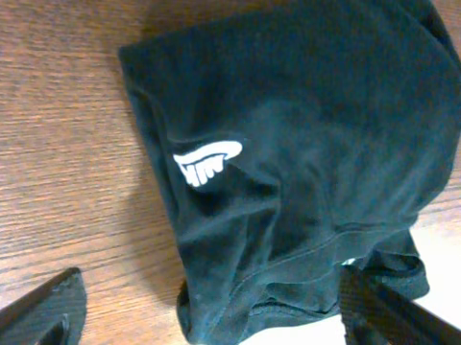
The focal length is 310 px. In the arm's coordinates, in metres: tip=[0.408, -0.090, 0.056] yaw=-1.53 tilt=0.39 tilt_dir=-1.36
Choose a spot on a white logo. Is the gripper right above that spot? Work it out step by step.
White logo: pixel (201, 163)
Where the gripper would land: (171, 212)
Offset right in the picture ≈ 0.010 m
Offset up in the picture ≈ 0.025 m
Picture right, in the arm's axes = (cos(yaw), sin(yaw)) = (cos(-1.53), sin(-1.53)) = (0.041, -0.999)
Picture up, in the arm's axes = (-sin(yaw), cos(yaw)) = (0.999, 0.041)
Move = offset right * picture right + offset up * picture up = 0.010 * (0.041, -0.999) + 0.025 * (0.999, 0.041) = (0.025, -0.009) m
Target = tip + move = (0.408, -0.090) + (0.025, -0.009) = (0.433, -0.099) m
Distance to move = sqrt(0.025^2 + (-0.009)^2) = 0.027 m
Lined up (within 0.02 m)? 0.027 >= 0.02, so no
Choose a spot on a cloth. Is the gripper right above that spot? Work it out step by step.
Cloth: pixel (295, 97)
Where the gripper would land: (171, 212)
Offset right in the picture ≈ 0.046 m
Offset up in the picture ≈ 0.049 m
Picture right, in the arm's axes = (cos(yaw), sin(yaw)) = (cos(-1.53), sin(-1.53)) = (0.041, -0.999)
Picture up, in the arm's axes = (-sin(yaw), cos(yaw)) = (0.999, 0.041)
Move = offset right * picture right + offset up * picture up = 0.046 * (0.041, -0.999) + 0.049 * (0.999, 0.041) = (0.051, -0.044) m
Target = tip + move = (0.408, -0.090) + (0.051, -0.044) = (0.459, -0.134) m
Distance to move = sqrt(0.051^2 + (-0.044)^2) = 0.067 m
Lined up (within 0.02 m)? 0.067 >= 0.02, so no
